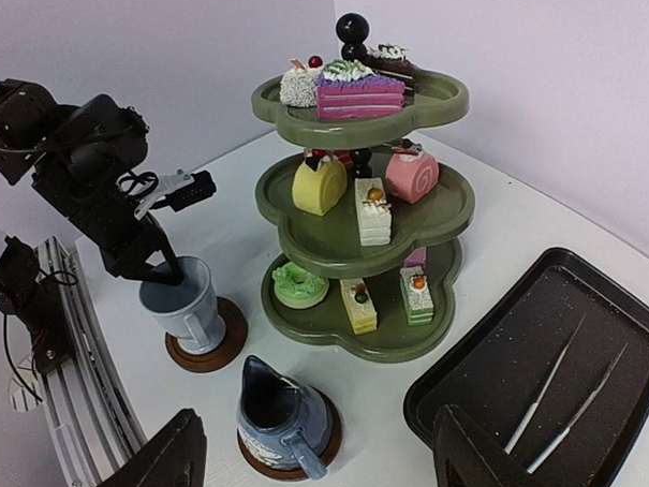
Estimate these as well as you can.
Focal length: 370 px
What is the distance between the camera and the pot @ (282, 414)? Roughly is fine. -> 0.29 m
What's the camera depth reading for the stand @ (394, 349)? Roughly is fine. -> 0.41 m
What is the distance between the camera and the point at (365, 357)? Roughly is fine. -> 0.40 m
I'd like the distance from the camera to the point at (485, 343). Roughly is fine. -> 0.40 m
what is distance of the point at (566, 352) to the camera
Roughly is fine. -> 0.37 m
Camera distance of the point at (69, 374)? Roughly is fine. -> 0.40 m
